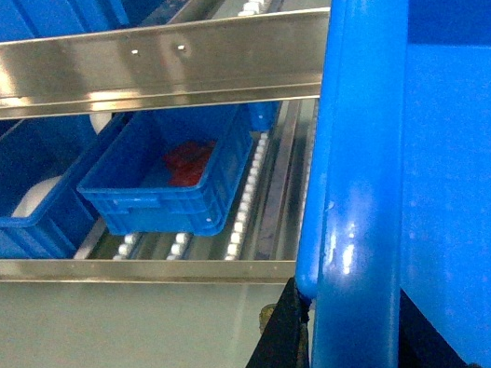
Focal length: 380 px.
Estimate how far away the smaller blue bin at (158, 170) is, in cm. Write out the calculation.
Real size ~ 37.6 cm
Opposite edges: (90, 170), (242, 170)
Size in the image = 242 - 90 = 152 px
Distance from the camera = focal length * real size / size in the image = 380 * 37.6 / 152 = 94.0 cm
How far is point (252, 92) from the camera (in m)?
0.461
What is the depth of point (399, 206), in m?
0.073
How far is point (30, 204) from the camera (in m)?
1.037
